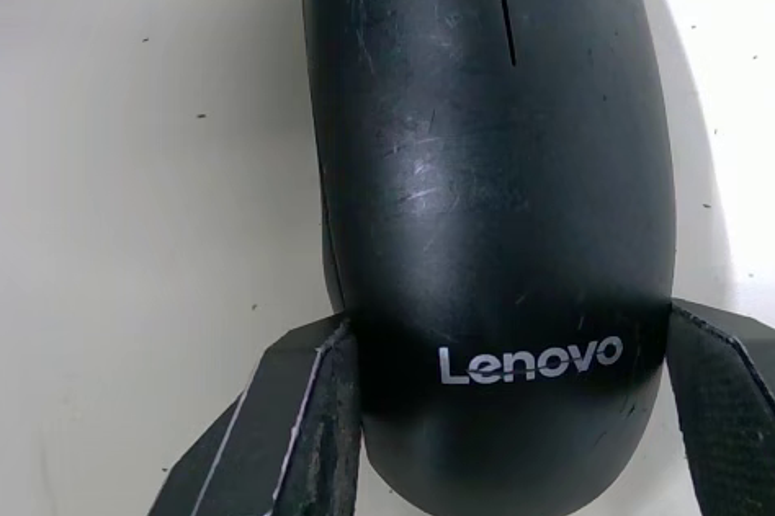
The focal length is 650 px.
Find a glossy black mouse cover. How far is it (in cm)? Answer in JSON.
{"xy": [491, 131], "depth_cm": 8.8}
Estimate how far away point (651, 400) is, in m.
0.098
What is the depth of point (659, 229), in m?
0.097
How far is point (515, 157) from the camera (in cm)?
8.7
